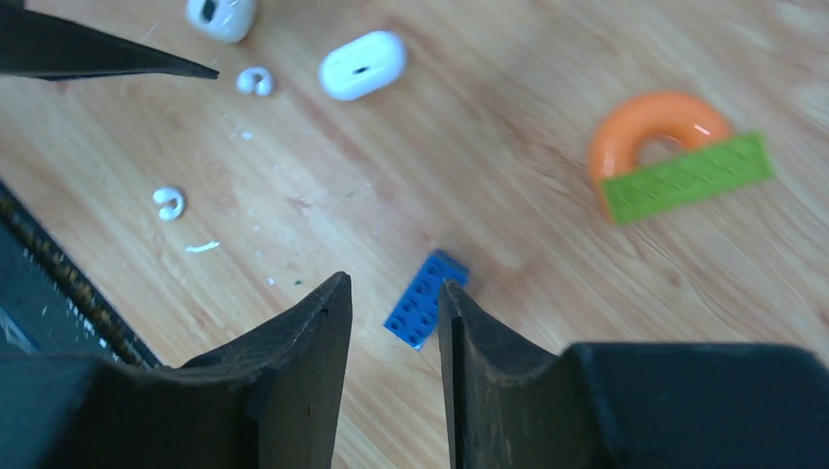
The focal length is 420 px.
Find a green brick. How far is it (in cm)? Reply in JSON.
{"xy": [718, 168], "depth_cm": 26.5}
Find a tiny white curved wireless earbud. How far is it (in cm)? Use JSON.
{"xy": [254, 80], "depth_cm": 34.5}
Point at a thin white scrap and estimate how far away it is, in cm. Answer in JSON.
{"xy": [211, 244], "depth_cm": 37.0}
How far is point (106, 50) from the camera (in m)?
0.171
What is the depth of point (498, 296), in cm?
32.6
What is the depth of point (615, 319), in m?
0.311
